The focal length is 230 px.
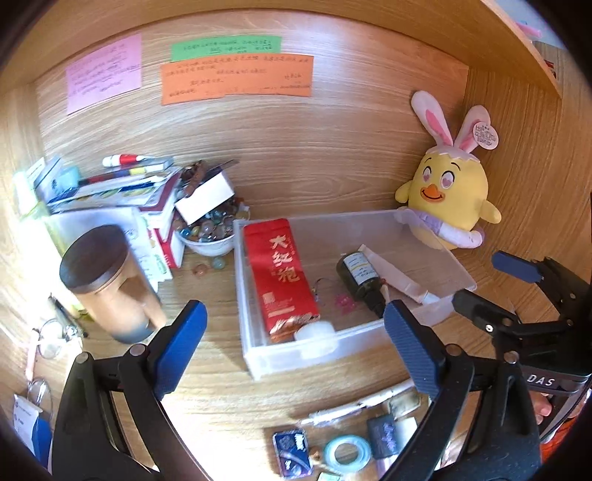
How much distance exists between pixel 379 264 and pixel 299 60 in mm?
307

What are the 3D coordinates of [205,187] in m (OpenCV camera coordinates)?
(-0.110, -0.064, 0.258)

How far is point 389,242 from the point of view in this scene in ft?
1.129

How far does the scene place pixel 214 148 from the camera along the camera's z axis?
11.66 inches

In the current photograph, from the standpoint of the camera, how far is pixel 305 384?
192 mm

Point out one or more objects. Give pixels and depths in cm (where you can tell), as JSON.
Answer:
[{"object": "dark bottle", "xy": [361, 279], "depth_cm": 24.8}, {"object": "red tea pouch", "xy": [281, 274], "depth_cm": 24.5}, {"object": "tape ring", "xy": [346, 453]}, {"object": "yellow chick plush", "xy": [448, 196], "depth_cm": 28.7}, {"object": "clear plastic bin", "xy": [414, 218]}, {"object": "lidded canister", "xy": [107, 281], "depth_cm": 14.2}]

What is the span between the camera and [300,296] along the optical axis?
0.231m

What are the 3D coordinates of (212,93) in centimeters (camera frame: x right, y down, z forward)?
(-11.2, -19.5, 24.4)

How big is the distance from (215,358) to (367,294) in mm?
182

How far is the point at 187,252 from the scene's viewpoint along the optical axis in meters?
0.322

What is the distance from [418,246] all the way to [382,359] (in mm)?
174

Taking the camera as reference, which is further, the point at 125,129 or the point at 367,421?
the point at 125,129

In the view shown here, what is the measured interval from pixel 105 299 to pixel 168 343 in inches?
5.65

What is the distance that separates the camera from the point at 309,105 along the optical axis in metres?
0.286

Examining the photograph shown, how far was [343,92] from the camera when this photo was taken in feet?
0.920

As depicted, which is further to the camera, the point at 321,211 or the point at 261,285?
the point at 321,211

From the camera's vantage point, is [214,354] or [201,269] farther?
[201,269]

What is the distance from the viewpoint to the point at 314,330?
19.9 cm
